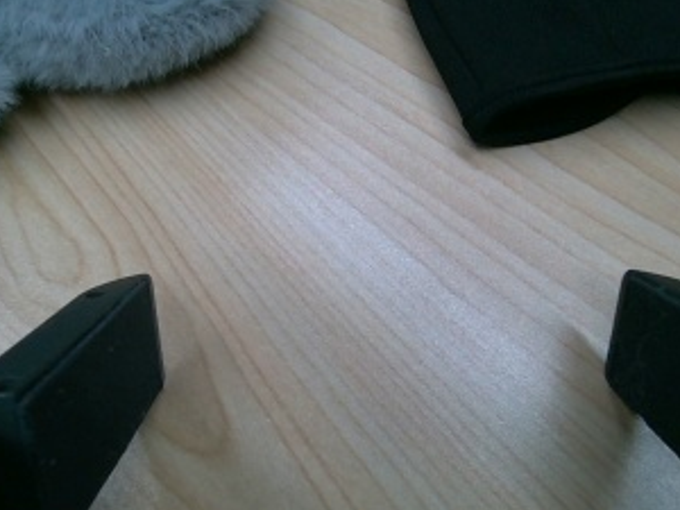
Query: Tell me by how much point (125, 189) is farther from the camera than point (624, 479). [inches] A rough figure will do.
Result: Point (125, 189) is farther by 1 inch.
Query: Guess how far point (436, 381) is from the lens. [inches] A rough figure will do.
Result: It's about 4 inches away.
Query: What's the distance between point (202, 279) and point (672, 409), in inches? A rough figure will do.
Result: Approximately 3 inches.
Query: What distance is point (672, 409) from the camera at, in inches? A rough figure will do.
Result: I'd say 3 inches.
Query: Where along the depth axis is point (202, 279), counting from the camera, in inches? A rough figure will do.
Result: 4 inches, roughly.
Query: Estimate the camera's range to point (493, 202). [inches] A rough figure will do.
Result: 5 inches or so.
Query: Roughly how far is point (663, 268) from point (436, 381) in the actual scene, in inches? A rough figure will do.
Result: I'd say 2 inches.
